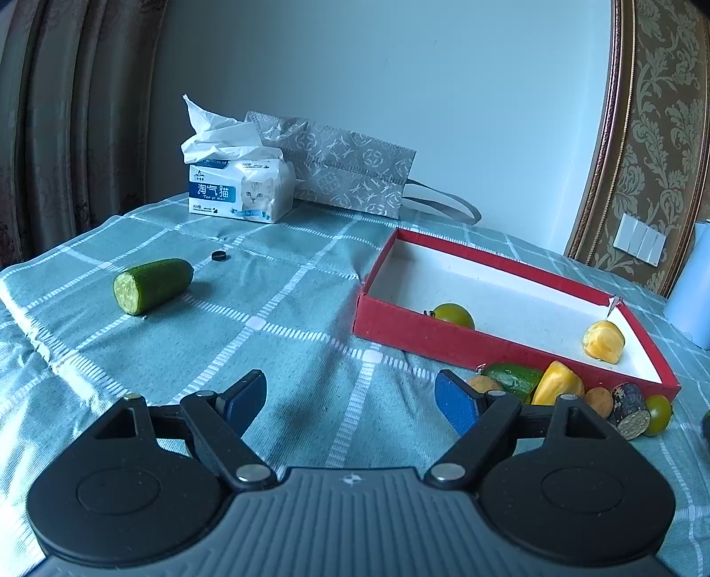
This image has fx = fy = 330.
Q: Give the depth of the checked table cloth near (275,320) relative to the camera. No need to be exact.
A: The checked table cloth near (275,320) sits about 24cm away.
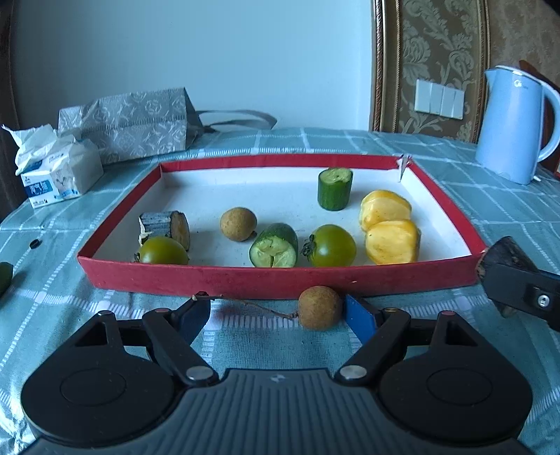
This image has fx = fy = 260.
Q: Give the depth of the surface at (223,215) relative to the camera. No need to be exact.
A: The surface at (223,215) sits about 21cm away.
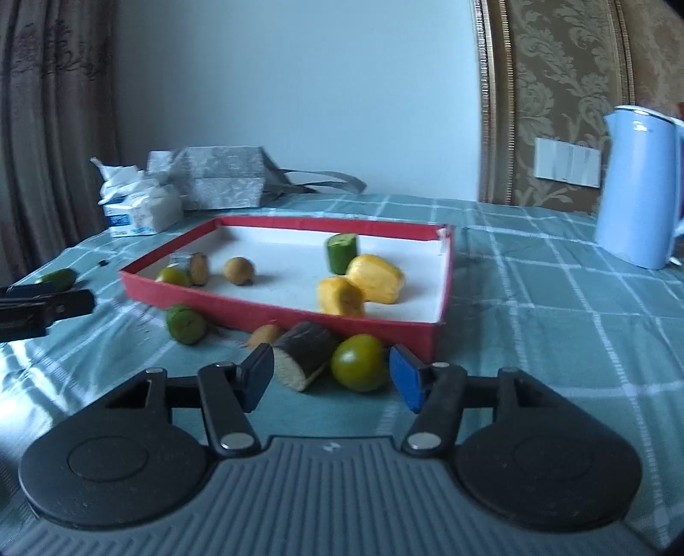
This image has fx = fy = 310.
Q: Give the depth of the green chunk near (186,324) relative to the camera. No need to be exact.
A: The green chunk near (186,324) sits about 22cm away.
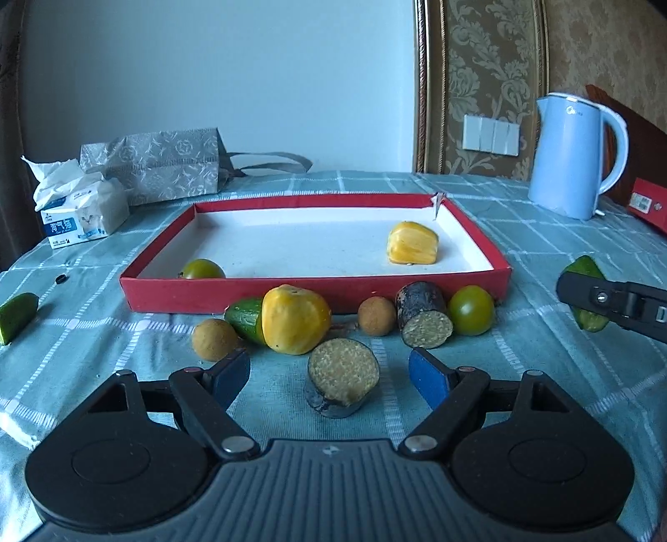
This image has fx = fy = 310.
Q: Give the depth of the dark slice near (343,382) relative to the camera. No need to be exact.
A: The dark slice near (343,382) sits about 14cm away.
